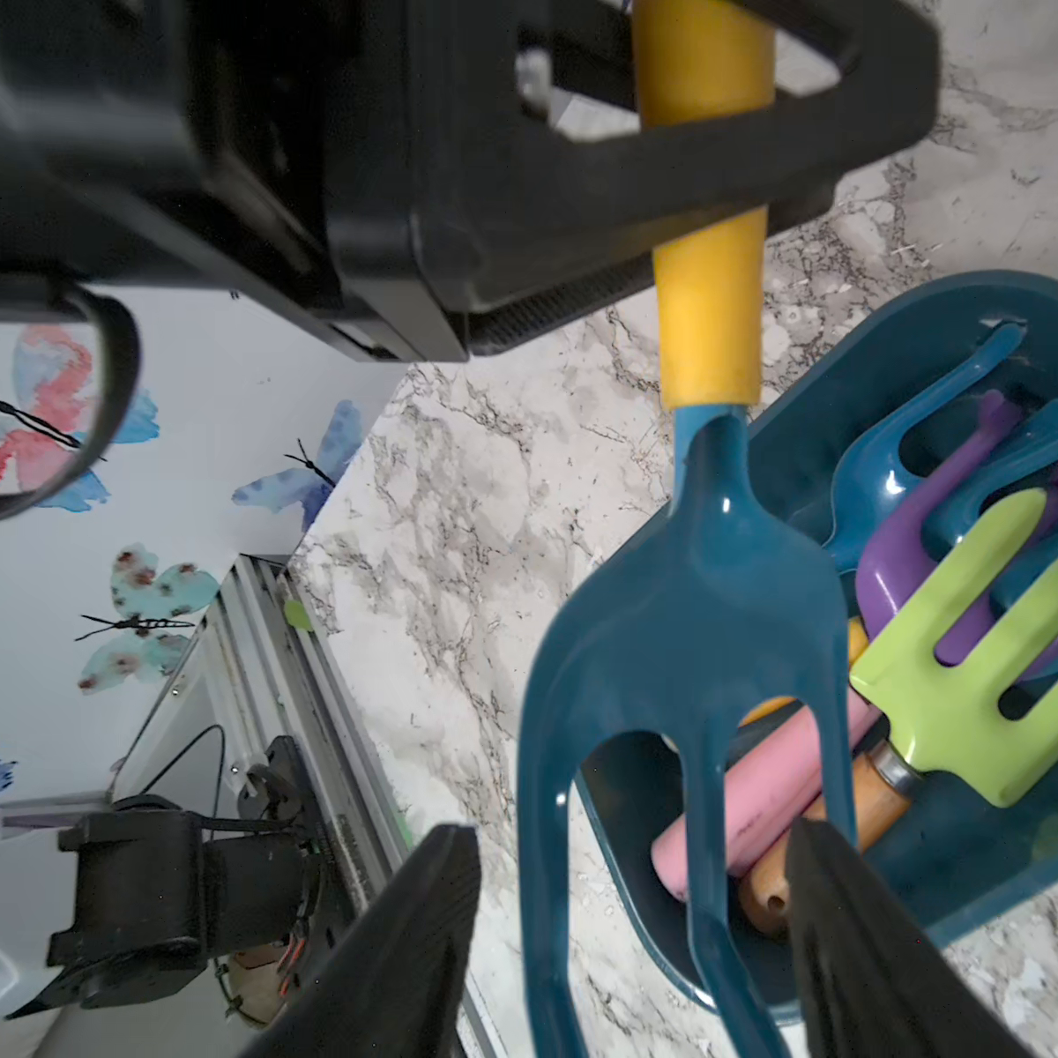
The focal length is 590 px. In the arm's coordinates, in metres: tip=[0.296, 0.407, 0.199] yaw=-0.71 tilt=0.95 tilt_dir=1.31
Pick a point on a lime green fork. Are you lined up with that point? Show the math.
Lime green fork: at (954, 679)
Going straight down, the gripper lands at: (853, 804)
Offset right in the picture ≈ 0.046 m
Offset up in the picture ≈ 0.041 m
Picture right, in the arm's axes = (cos(yaw), sin(yaw)) = (cos(-0.71), sin(-0.71)) = (0.758, -0.652)
Picture up, in the arm's axes = (-sin(yaw), cos(yaw)) = (0.652, 0.758)
Move = offset right × picture right + offset up × picture up = 0.046 × (0.758, -0.652) + 0.041 × (0.652, 0.758) = (0.062, 0.001) m
New position = tip + move = (0.296, 0.407) + (0.062, 0.001) = (0.358, 0.408) m
Length of the move = √(0.062² + 0.001²) = 0.062 m
Lined up (within 0.02 m)? 0.062 ≥ 0.02, so no
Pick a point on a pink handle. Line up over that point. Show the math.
Pink handle: at (770, 778)
Going straight down, the gripper lands at: (853, 804)
Offset right in the picture ≈ -0.020 m
Offset up in the picture ≈ 0.009 m
Picture right, in the arm's axes = (cos(yaw), sin(yaw)) = (cos(-0.71), sin(-0.71)) = (0.758, -0.652)
Picture up, in the arm's axes = (-sin(yaw), cos(yaw)) = (0.652, 0.758)
Move = offset right × picture right + offset up × picture up = -0.020 × (0.758, -0.652) + 0.009 × (0.652, 0.758) = (-0.009, 0.020) m
New position = tip + move = (0.296, 0.407) + (-0.009, 0.020) = (0.287, 0.427) m
Length of the move = √((-0.009)² + 0.020²) = 0.022 m
Already lined up (within 0.02 m)? 0.022 ≥ 0.02, so no
